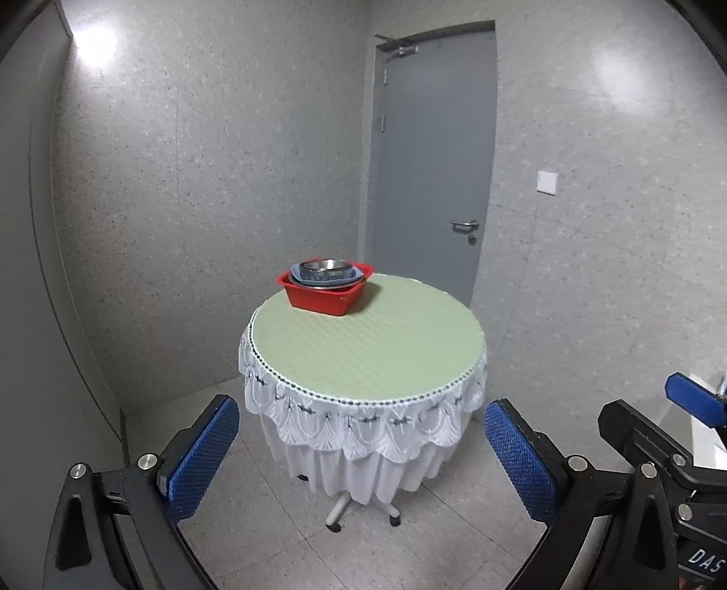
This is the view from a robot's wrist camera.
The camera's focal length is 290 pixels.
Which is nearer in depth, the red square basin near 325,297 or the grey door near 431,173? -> The red square basin
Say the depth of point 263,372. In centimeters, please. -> Around 52.1 cm
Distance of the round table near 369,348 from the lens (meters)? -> Around 0.611 m
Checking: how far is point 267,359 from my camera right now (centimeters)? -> Around 55.3 cm
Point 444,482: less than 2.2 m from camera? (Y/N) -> Y
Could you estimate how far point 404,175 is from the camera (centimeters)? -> Around 141.9 cm
